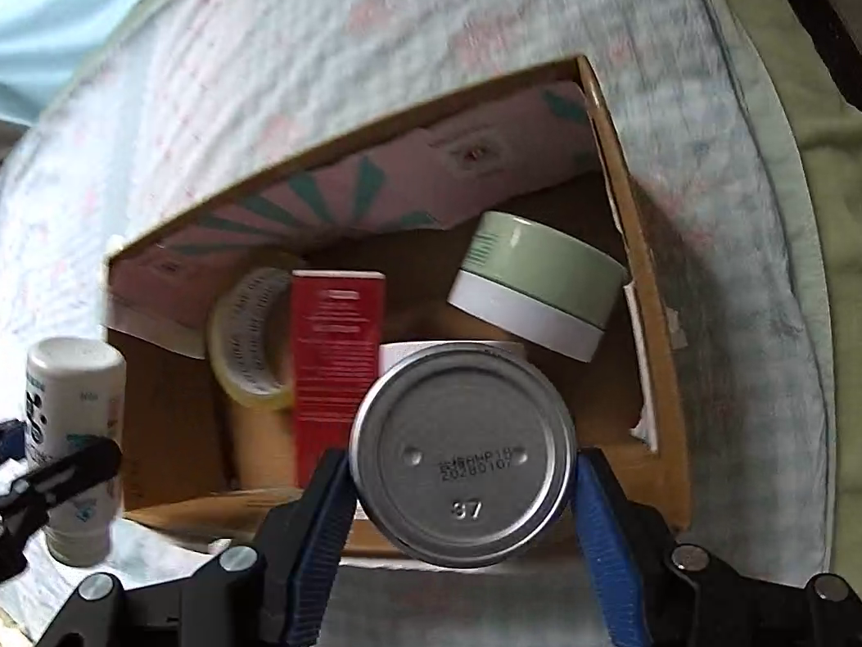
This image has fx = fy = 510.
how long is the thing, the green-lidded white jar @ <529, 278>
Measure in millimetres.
62
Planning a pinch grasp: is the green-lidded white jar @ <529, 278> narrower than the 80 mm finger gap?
yep
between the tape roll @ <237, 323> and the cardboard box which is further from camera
tape roll
